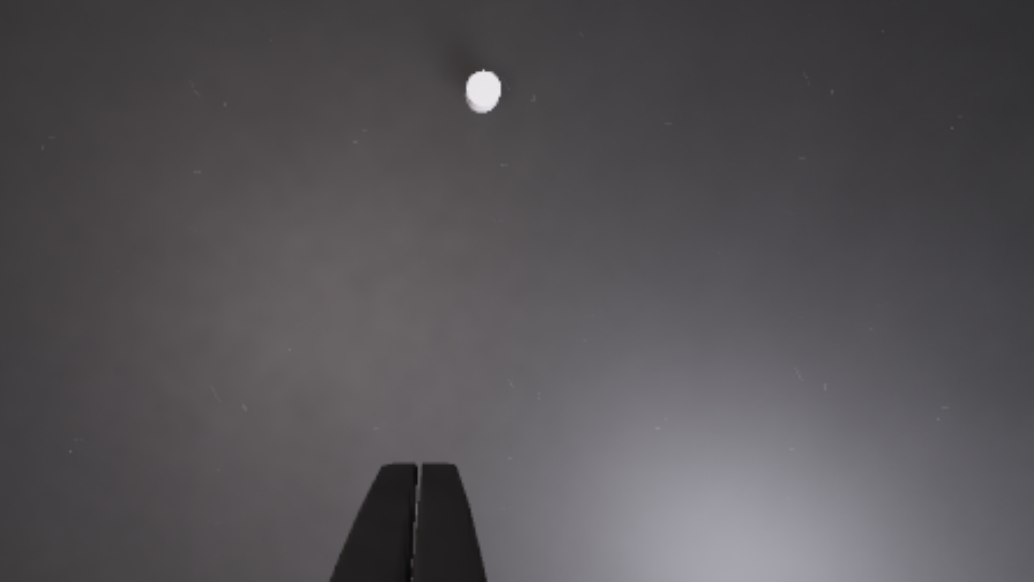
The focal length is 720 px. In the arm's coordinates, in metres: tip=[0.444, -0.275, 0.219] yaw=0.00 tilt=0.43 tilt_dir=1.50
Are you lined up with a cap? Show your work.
Cap: at (483, 91)
Where the gripper would land: (434, 315)
Gap right in the image ~ 0.029 m
Gap up in the image ~ 0.128 m
Image right, in the arm's axes = (cos(yaw), sin(yaw)) = (cos(0.00), sin(0.00)) = (1.000, 0.000)
Image up, in the arm's axes = (-sin(yaw), cos(yaw)) = (0.000, 1.000)
Move = gap right * image right + gap up * image up = 0.029 * (1.000, 0.000) + 0.128 * (0.000, 1.000) = (0.029, 0.128) m
Goal = tip + move = (0.444, -0.275) + (0.029, 0.128) = (0.473, -0.147) m
Distance to move = sqrt(0.029**2 + 0.128**2) = 0.131 m
Lined up (within 0.02 m)? 0.131 >= 0.02, so no
